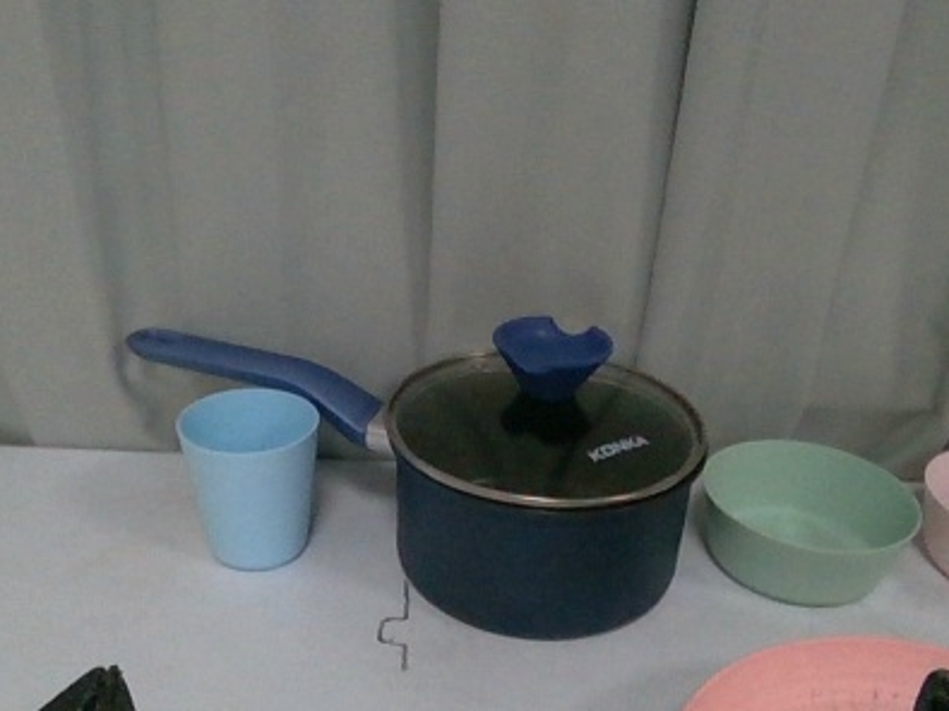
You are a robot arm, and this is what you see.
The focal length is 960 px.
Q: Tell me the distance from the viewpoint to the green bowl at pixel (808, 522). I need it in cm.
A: 59.8 cm.
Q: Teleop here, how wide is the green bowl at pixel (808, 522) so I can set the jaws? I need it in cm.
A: 11.6 cm.
